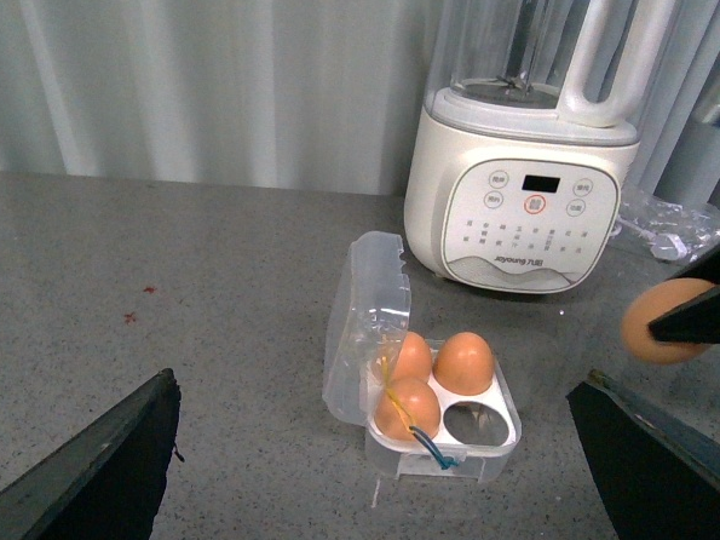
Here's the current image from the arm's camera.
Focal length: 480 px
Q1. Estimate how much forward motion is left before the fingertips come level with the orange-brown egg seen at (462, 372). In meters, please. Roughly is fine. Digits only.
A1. 0.18

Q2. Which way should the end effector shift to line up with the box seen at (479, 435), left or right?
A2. right

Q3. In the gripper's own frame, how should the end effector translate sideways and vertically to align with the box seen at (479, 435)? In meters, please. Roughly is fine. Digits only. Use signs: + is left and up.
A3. [-0.09, -0.17]

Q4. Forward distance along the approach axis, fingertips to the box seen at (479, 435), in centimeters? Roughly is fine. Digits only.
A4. 14

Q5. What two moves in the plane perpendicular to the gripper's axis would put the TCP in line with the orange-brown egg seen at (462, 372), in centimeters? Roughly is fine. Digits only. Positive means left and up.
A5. [-8, -14]

